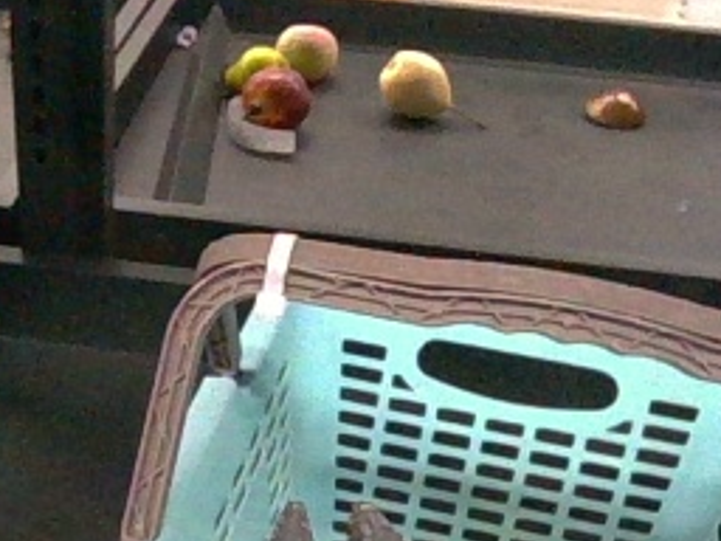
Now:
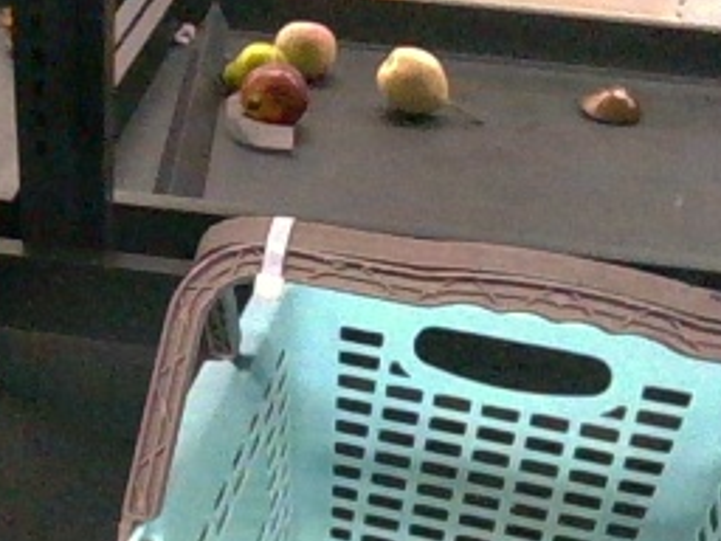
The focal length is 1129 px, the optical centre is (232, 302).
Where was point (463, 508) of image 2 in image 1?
[467, 523]
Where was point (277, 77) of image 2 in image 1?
[278, 81]
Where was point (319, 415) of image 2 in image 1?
[321, 429]
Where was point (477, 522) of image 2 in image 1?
[481, 537]
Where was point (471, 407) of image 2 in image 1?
[475, 421]
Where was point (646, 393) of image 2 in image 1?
[652, 407]
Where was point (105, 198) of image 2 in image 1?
[105, 204]
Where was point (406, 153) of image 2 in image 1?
[409, 158]
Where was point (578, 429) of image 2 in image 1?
[584, 444]
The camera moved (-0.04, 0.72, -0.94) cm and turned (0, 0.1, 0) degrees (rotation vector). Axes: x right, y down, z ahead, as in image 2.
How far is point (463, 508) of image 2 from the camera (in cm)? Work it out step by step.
In image 1: (467, 523)
Lens distortion: small
With the camera's turn undone = (467, 523) rotated by (0, -0.1, 0) degrees = (465, 523)
Shift in y = 523 − 508 = 15 px
Pixels from centre = 523 − 302 = 221 px
Depth = (focal length × move down − pixels from centre × move ahead) / shift = (1129 × 0.72 − 221 × (-0.94)) / 15 = (812.88 − (-207.74)) / 15 = 1020.62 / 15 = 68.0 cm
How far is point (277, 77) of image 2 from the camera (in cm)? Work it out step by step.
In image 1: (278, 81)
Lens distortion: small
With the camera's turn undone = (278, 81) rotated by (0, -0.1, 0) degrees = (276, 81)
Shift in y = 81 − 77 = 4 px, too small to triangulate
Depth by eye ≈ 132.5 cm
